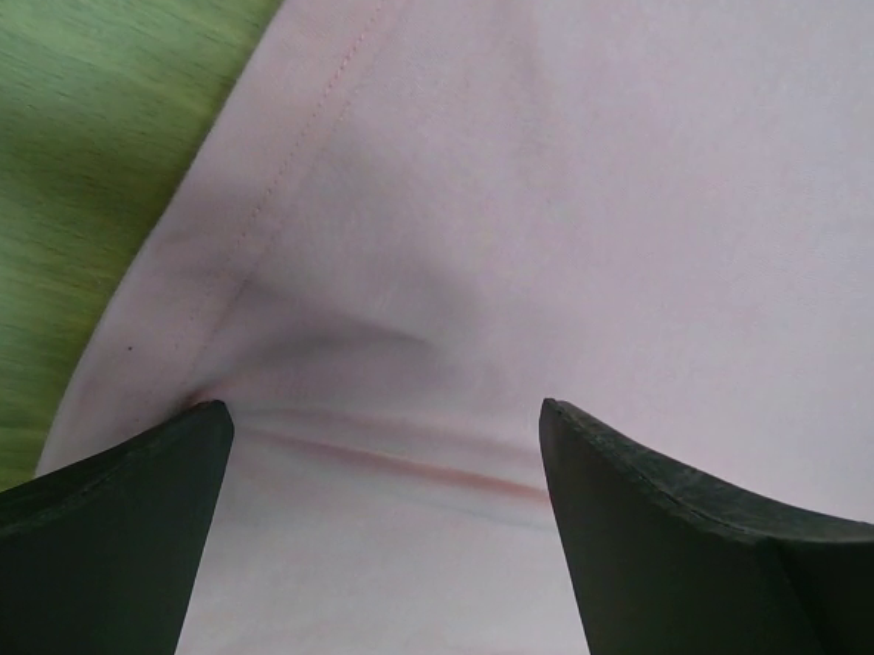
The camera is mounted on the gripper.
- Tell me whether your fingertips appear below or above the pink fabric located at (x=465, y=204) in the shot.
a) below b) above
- a)
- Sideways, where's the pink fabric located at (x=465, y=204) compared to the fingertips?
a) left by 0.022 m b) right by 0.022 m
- b)
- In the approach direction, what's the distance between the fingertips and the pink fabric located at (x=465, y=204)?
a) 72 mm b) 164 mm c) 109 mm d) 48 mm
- d)
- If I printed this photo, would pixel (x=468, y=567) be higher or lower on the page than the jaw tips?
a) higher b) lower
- b)
